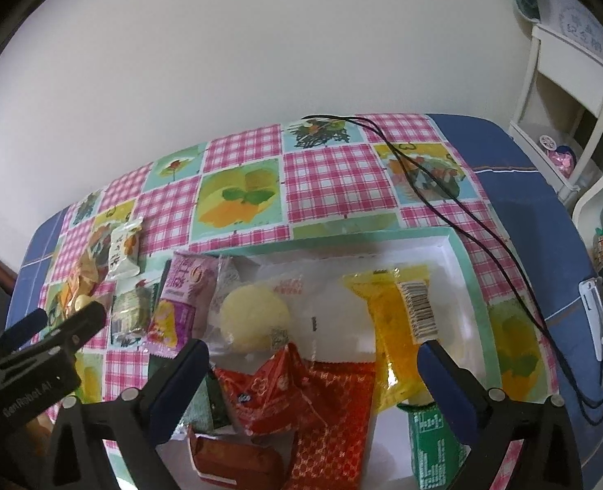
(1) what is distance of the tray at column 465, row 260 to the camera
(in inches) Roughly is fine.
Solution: 8
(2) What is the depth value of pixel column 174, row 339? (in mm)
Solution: 174
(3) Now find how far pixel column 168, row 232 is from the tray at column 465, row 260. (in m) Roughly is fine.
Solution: 0.34
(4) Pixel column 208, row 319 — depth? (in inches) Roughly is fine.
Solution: 8
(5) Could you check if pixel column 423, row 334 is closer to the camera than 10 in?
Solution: Yes
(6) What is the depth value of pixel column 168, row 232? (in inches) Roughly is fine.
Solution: 12
